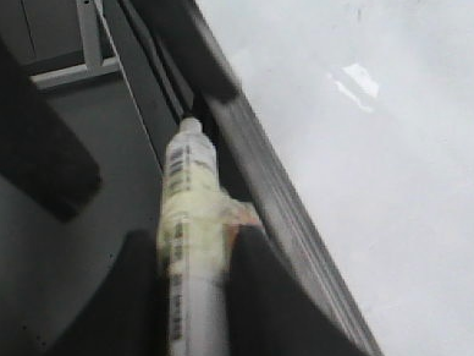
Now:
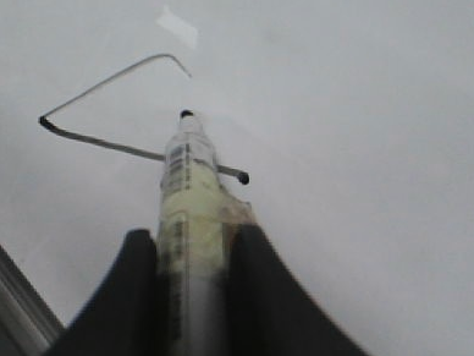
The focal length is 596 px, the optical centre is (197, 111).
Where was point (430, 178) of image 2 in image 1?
out of view
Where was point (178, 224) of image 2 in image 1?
moved
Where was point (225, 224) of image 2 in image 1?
moved
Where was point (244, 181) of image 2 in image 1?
out of view
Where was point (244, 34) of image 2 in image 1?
out of view
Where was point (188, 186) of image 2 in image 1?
moved
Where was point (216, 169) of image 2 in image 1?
out of view
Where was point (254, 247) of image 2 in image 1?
on the gripper
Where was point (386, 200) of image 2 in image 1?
out of view
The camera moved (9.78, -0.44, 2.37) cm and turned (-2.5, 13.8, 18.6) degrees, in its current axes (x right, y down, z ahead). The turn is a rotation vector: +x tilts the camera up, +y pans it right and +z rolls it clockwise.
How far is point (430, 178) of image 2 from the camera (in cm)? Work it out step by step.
In image 1: out of view, so can't triangulate
Depth by eye ≈ 16.6 cm
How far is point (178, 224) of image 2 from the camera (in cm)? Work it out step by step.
In image 1: it moved, so can't triangulate
Depth by eye ≈ 11.8 cm
